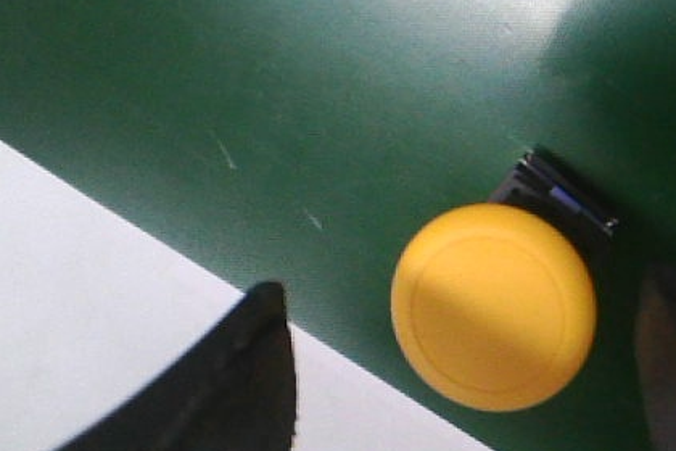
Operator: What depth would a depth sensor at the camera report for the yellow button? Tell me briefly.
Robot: Looks like 15.0 cm.
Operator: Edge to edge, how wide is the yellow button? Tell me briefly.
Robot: Just about 3.9 cm.
